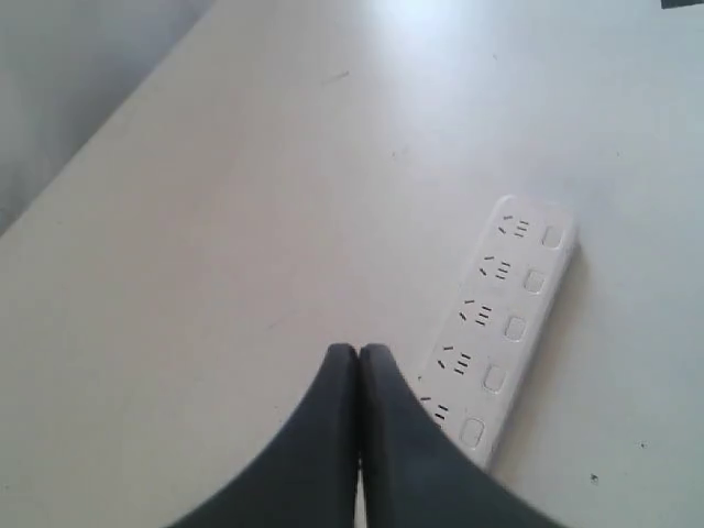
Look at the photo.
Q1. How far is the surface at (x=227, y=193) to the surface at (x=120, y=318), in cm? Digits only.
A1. 16.9

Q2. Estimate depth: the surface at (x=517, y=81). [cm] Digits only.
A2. 56.1

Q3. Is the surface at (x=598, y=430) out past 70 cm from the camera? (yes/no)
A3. No.

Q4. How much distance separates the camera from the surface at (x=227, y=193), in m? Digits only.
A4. 0.596

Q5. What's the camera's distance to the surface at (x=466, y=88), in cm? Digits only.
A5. 57.6

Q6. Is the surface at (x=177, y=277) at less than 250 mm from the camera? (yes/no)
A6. No.

